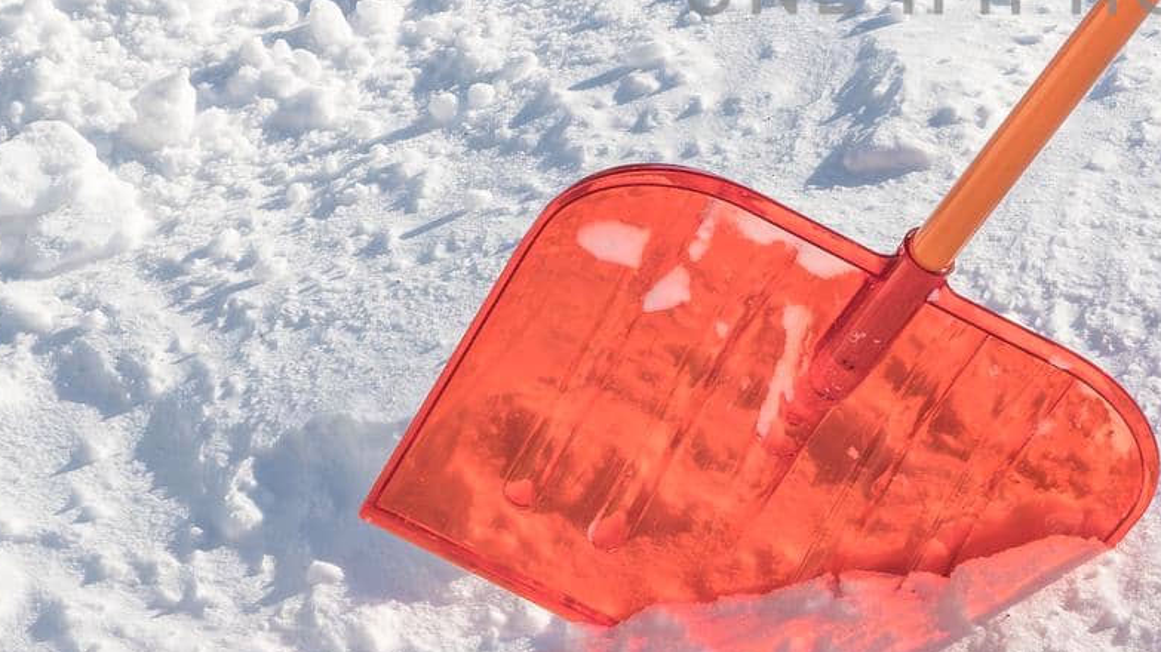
Q1. The red shovel blade at (705, 431): how long?
1. 0.27 m
2. 0.15 m
3. 0.85 m
4. 0.48 m
A1. 4.

